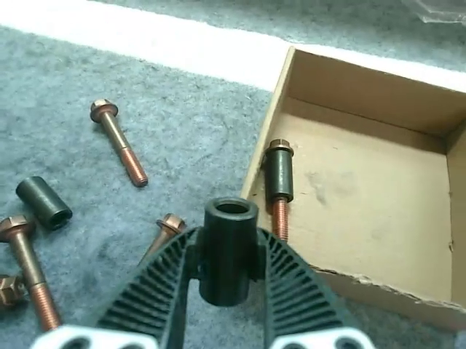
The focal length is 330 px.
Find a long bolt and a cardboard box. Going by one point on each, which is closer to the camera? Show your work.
Long bolt: at (279, 153), depth ≈ 23.1 cm
Cardboard box: at (377, 137), depth ≈ 26.6 cm
Depths: 23.1 < 26.6
Closer to the camera: long bolt
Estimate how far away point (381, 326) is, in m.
0.197
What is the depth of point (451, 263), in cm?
21.9
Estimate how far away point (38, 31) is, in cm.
29.6
